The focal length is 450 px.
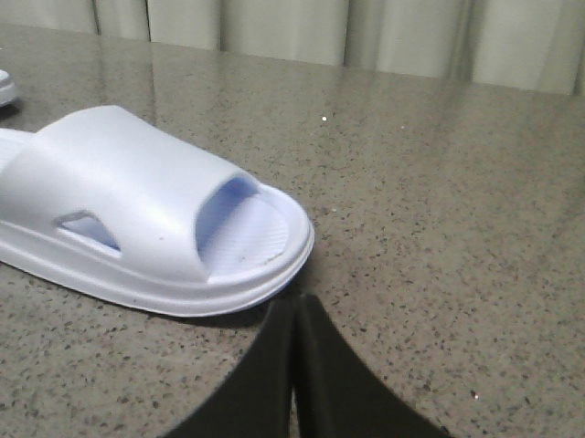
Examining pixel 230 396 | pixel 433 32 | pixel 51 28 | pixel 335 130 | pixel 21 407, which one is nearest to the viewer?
pixel 230 396

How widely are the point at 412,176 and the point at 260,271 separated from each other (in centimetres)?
19.0

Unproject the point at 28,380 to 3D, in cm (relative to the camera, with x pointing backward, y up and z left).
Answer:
(-16.3, -6.2, 9.7)

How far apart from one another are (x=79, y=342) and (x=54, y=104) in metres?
0.29

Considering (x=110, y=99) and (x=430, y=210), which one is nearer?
(x=430, y=210)

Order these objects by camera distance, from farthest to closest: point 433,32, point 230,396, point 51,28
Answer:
point 51,28, point 433,32, point 230,396

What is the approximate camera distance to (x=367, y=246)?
252 millimetres

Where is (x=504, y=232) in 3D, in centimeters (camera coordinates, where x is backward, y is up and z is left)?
(-27.8, -1.4, -12.8)

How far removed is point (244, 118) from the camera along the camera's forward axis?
1.337 ft

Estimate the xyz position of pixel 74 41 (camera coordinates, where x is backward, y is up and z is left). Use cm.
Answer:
(-58.4, 21.8, 28.7)

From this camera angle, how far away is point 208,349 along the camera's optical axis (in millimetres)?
181

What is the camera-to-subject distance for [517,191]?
0.33m

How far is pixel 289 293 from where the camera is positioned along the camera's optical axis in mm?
213

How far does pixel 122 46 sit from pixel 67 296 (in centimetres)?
47.3

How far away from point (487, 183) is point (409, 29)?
0.32 meters

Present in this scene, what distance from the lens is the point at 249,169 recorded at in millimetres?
321

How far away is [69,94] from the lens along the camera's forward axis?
0.42 m

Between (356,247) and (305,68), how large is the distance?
1.264ft

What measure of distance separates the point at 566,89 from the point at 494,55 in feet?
0.35

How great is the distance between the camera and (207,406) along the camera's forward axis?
6.9 cm

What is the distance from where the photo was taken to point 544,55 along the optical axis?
576 millimetres

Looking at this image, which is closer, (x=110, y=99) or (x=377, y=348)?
(x=377, y=348)

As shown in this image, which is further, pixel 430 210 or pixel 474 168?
pixel 474 168
